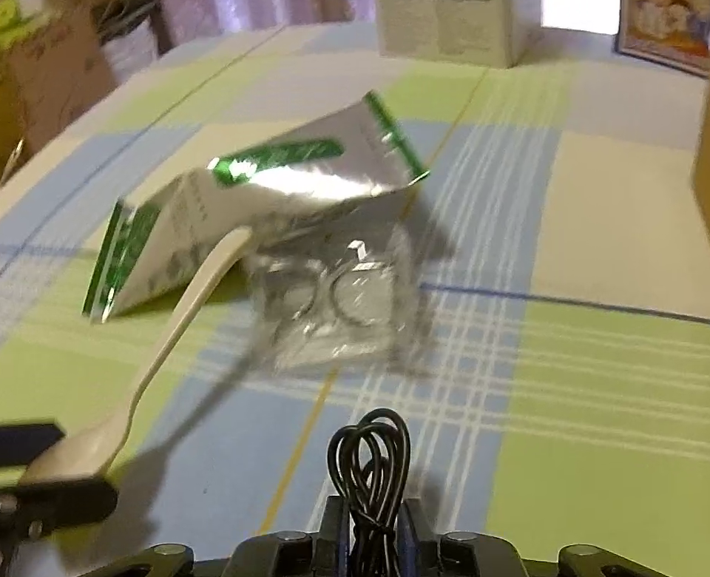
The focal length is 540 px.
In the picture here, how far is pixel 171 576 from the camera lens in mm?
73

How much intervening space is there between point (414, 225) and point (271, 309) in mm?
95

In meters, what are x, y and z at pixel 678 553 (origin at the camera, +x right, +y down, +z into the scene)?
(0.108, 0.084, 0.146)

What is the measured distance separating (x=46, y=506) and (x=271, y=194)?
0.162 metres

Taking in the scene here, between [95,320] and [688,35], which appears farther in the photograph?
[688,35]

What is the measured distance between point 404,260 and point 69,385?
0.574ft

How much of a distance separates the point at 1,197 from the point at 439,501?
1.594ft

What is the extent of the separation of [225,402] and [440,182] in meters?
0.181

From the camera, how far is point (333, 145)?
0.867 ft

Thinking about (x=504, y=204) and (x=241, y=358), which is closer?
(x=241, y=358)

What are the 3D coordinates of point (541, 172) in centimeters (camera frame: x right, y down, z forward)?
(11.1, -7.3, 32.1)

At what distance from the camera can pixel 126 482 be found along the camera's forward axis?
0.202m

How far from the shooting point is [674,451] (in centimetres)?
17.4

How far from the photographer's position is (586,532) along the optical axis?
0.159m

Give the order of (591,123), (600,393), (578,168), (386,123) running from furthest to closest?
(591,123) > (578,168) > (386,123) > (600,393)

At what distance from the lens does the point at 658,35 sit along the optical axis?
1.406 ft

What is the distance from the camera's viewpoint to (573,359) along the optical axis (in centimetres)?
21.4

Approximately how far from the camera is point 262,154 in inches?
10.22

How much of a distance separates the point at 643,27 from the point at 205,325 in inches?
18.40

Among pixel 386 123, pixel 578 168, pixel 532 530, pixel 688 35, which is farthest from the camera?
pixel 688 35

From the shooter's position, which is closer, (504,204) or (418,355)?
(418,355)

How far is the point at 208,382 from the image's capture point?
0.775 ft

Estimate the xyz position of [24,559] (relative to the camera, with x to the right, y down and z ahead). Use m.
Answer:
(-0.138, 0.104, 0.178)
